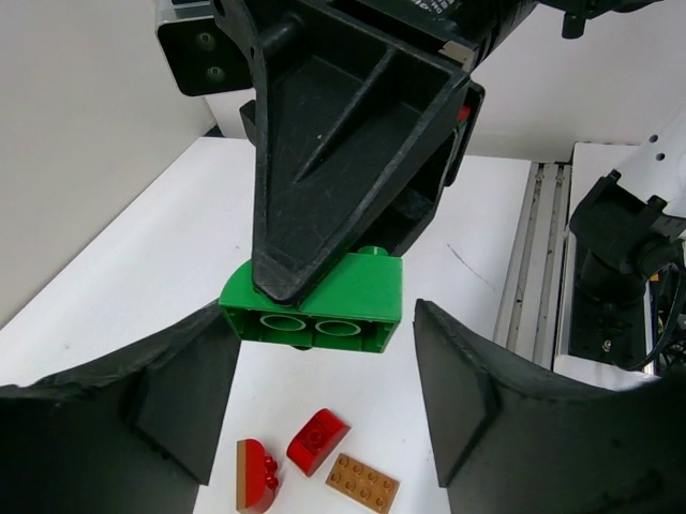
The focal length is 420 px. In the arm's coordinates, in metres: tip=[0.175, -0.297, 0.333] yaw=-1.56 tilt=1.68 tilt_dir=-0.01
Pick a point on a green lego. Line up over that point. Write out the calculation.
Green lego: at (354, 310)
Where the gripper would land: (325, 307)
Offset right in the image ≈ 0.016 m
Offset up in the image ≈ -0.027 m
Image right, in the arm's axes = (cos(yaw), sin(yaw)) = (cos(-1.56), sin(-1.56)) = (0.011, -1.000)
Image up, in the arm's axes = (-sin(yaw), cos(yaw)) = (1.000, 0.011)
Move = offset right * image right + offset up * image up = 0.016 * (0.011, -1.000) + (-0.027) * (1.000, 0.011) = (-0.027, -0.016) m
New position = tip + move = (0.175, -0.297) + (-0.027, -0.016) = (0.148, -0.313) m
Distance to move = sqrt((-0.027)^2 + (-0.016)^2) = 0.031 m
Lined up to begin with (within 0.02 m)? 0.031 >= 0.02, so no
